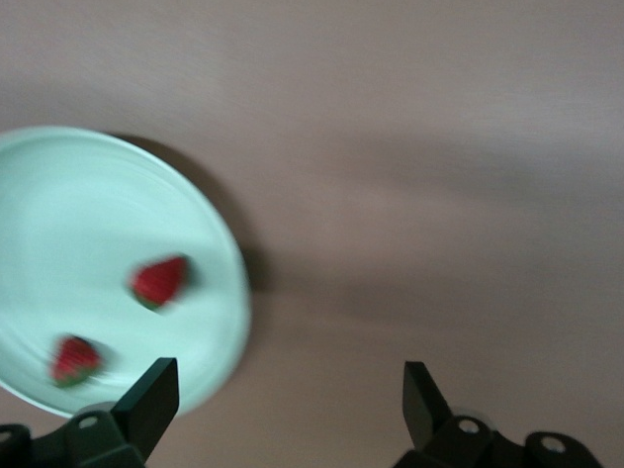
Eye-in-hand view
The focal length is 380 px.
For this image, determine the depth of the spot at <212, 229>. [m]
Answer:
I'd estimate 0.234 m.
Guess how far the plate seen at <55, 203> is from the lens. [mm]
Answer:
About 247 mm from the camera.
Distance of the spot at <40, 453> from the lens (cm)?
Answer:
The camera is 9.9 cm from the spot at <40, 453>.
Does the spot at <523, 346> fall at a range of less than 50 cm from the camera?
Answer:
Yes
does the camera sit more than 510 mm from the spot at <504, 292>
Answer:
No
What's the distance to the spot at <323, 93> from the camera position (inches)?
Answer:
8.9 in, roughly.
